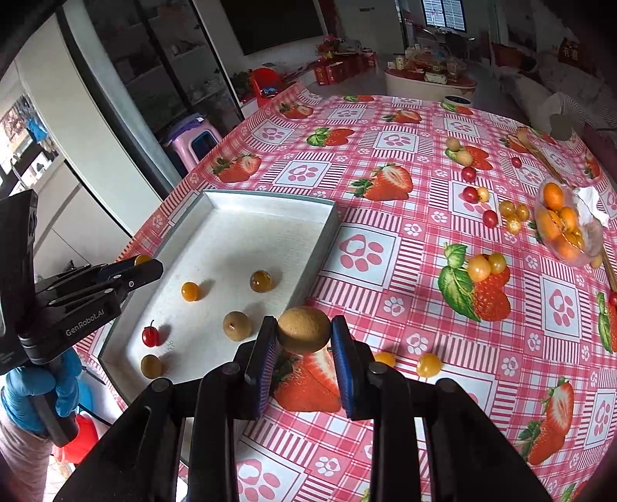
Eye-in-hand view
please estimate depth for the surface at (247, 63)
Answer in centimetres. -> The surface at (247, 63) sits about 171.5 cm away.
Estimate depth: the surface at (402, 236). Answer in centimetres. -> Depth: 23.8 cm.
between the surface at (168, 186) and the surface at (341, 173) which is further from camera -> It would be the surface at (168, 186).
